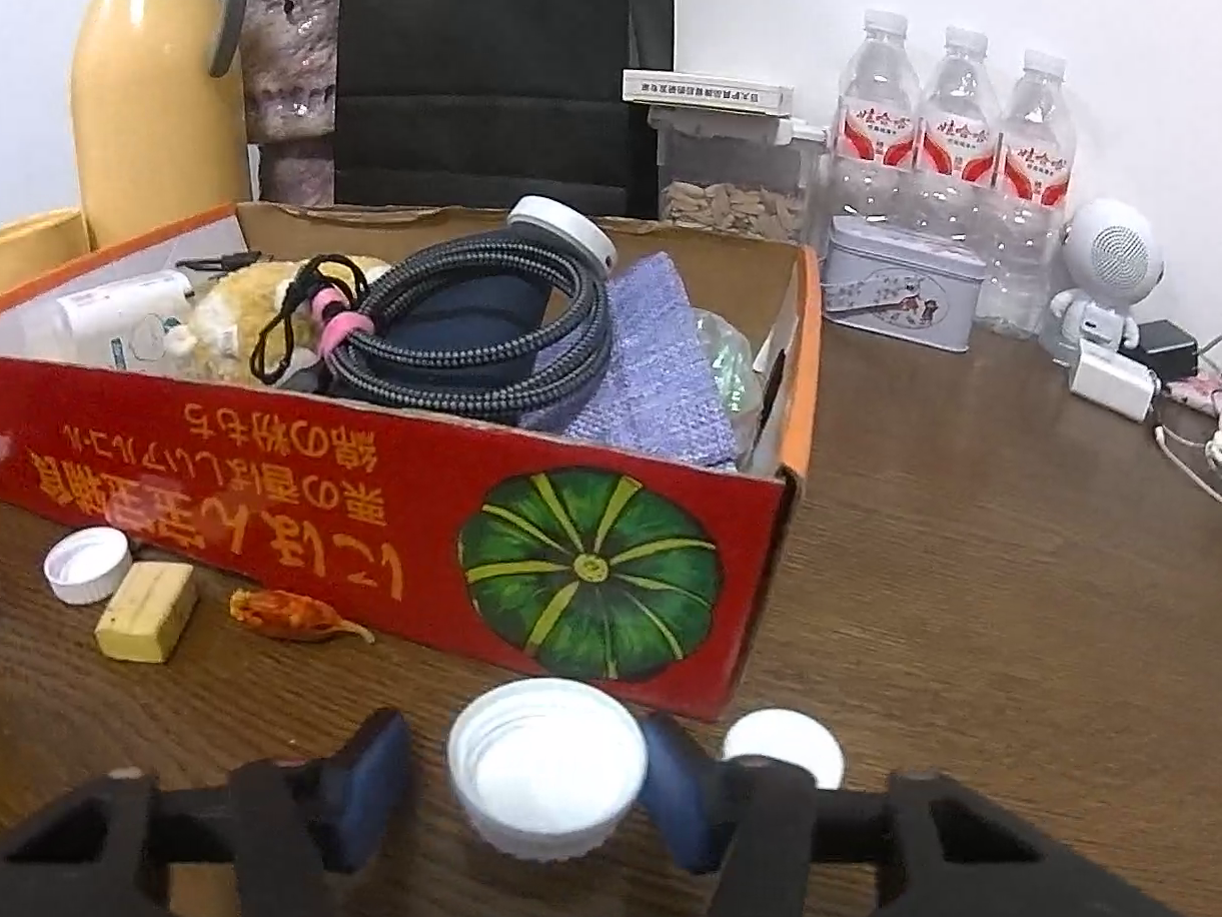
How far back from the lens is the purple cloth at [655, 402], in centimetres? about 20.9 cm
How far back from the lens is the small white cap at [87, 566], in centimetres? about 20.7 cm
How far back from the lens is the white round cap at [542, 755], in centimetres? about 13.0 cm
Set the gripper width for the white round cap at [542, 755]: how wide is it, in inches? about 1.4 in
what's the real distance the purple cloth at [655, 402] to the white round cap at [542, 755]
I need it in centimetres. about 11.6 cm
